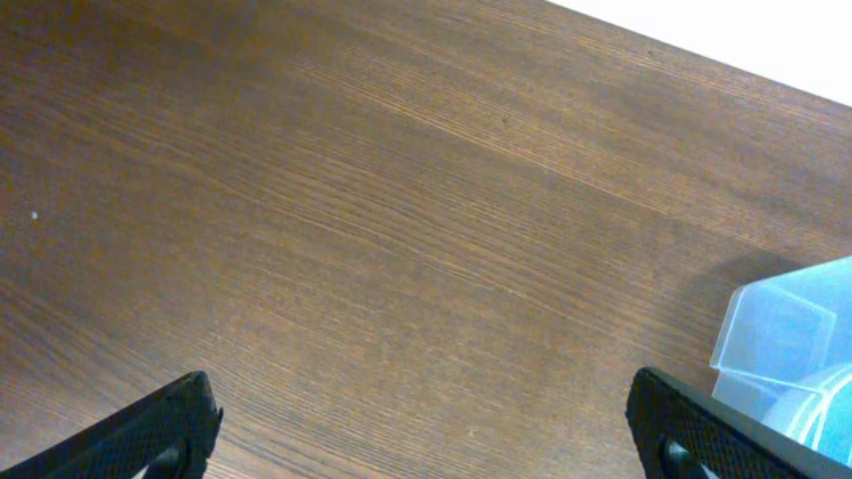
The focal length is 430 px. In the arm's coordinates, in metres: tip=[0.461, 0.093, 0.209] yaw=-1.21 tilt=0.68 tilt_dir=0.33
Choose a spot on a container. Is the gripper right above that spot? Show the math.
Container: pixel (782, 353)
Where the gripper would land: (417, 357)
Error right in the picture ≈ 0.260 m
Error up in the picture ≈ 0.004 m
Picture right, in the arm's axes = (cos(yaw), sin(yaw)) = (cos(-1.21), sin(-1.21)) = (0.353, -0.936)
Picture up, in the arm's axes = (-sin(yaw), cos(yaw)) = (0.936, 0.353)
Move = error right * picture right + error up * picture up = 0.260 * (0.353, -0.936) + 0.004 * (0.936, 0.353) = (0.096, -0.242) m
Target = tip + move = (0.461, 0.093) + (0.096, -0.242) = (0.557, -0.149) m
Length of the move = sqrt(0.096^2 + (-0.242)^2) = 0.260 m
Lined up (within 0.02 m)? 0.260 >= 0.02, so no
